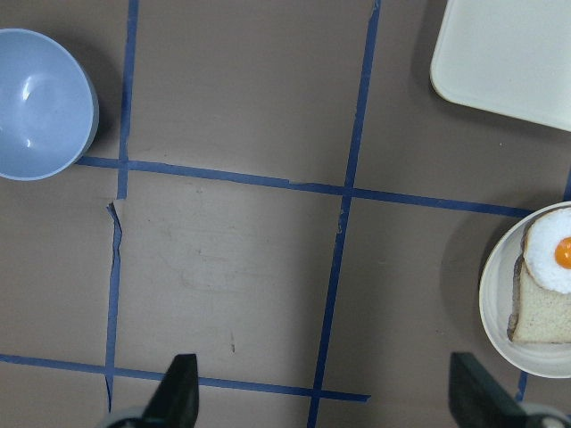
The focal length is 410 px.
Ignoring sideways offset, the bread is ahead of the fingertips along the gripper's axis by 11 inches.
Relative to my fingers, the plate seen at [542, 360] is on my right.
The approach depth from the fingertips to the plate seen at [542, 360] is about 12 inches.
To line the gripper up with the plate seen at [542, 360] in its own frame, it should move 11 inches to the right and 6 inches down.
